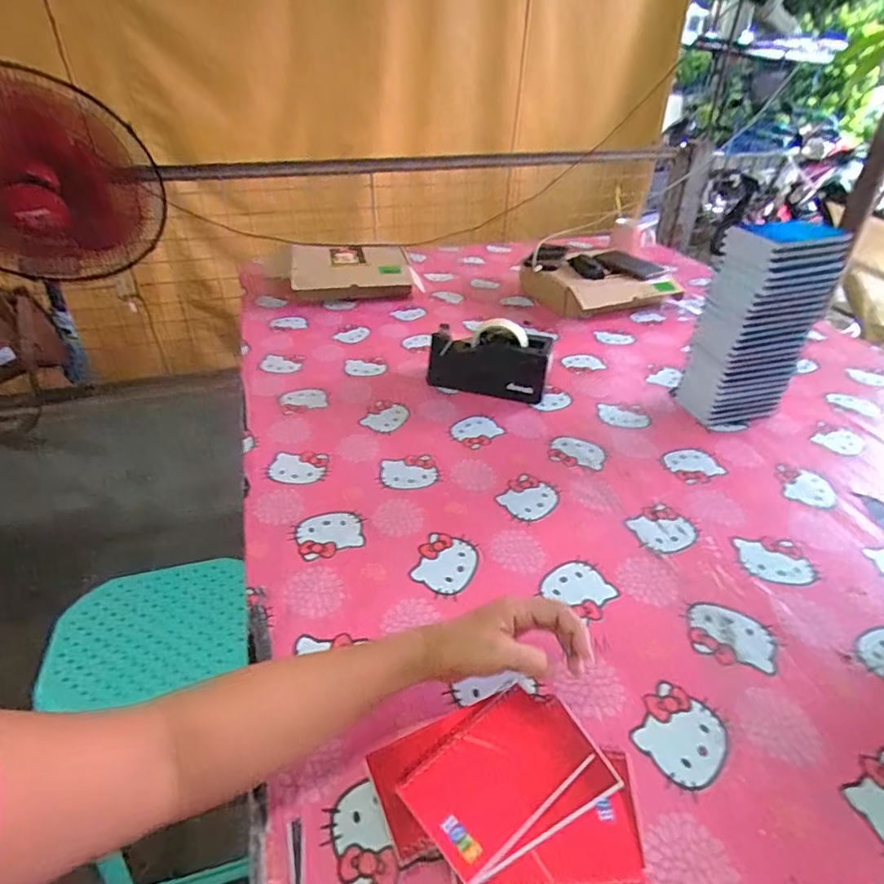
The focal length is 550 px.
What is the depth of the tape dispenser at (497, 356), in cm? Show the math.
Edge pixels: (429, 346), (548, 367)
Actual size ≈ 20.0 cm
Size in pixels = √((548 - 429)² + (367 - 346)²) = 121 px
Distance = focal length · actual size / size in pixels = 550 · 20.0 / 121 = 90.9 cm
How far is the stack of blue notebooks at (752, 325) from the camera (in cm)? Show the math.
Edge pixels: (796, 221), (720, 429)
Actual size ≈ 33.2 cm
Size in pixels = √((796 - 720)² + (429 - 221)²) = 221 px
Distance = focal length · actual size / size in pixels = 550 · 33.2 / 221 = 82.6 cm
